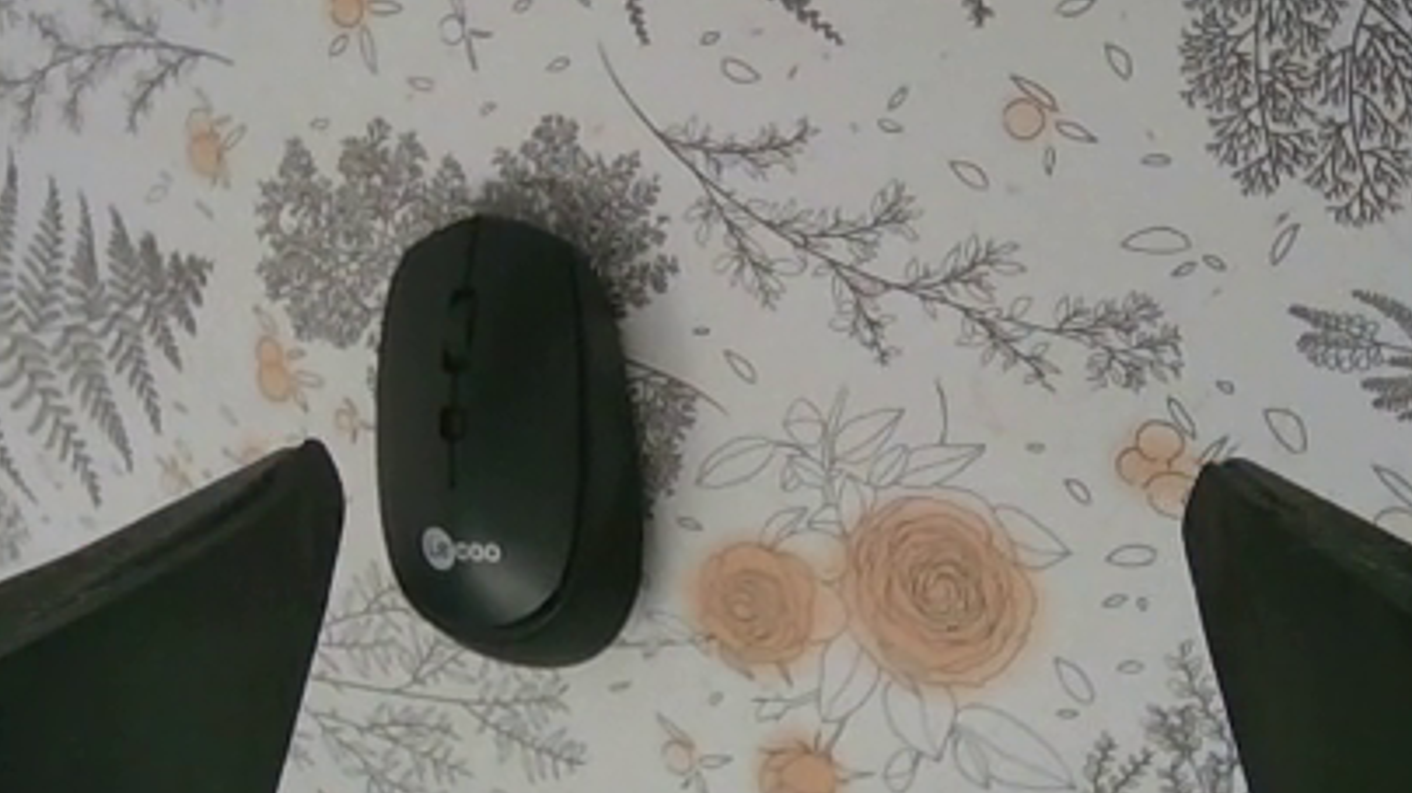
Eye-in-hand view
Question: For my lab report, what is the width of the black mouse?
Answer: 57 mm or so.

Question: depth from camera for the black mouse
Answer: 278 mm from the camera.

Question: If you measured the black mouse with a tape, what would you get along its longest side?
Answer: Maybe 91 mm.

